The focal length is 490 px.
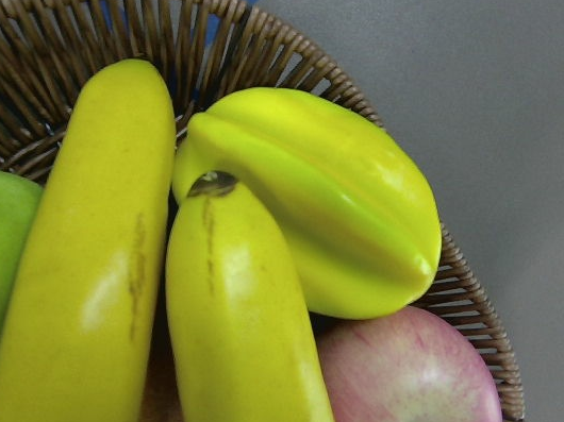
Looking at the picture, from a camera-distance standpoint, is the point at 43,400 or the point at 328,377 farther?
the point at 328,377

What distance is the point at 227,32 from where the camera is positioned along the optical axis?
0.628 ft

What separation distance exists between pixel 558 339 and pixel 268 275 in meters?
0.20

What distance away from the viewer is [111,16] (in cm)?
18.6

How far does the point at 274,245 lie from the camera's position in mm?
143

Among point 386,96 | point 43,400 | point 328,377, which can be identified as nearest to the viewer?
point 43,400

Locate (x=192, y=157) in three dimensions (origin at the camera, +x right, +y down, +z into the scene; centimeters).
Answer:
(-3.1, -1.8, 16.8)

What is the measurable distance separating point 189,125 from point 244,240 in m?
0.06

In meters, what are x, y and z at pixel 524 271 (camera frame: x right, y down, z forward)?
(0.126, 0.032, 0.257)

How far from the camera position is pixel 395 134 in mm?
240

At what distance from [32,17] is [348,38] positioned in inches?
5.32

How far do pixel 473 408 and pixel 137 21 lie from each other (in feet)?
0.61

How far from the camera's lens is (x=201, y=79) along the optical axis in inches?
8.20

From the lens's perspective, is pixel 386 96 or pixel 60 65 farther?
pixel 386 96

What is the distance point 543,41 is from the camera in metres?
0.25

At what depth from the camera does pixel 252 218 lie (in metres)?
0.14

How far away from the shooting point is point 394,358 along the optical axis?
0.17 meters

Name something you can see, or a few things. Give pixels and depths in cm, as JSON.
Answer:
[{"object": "wicker basket", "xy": [95, 12], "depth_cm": 18.3}, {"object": "long banana", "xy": [83, 270], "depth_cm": 13.3}]
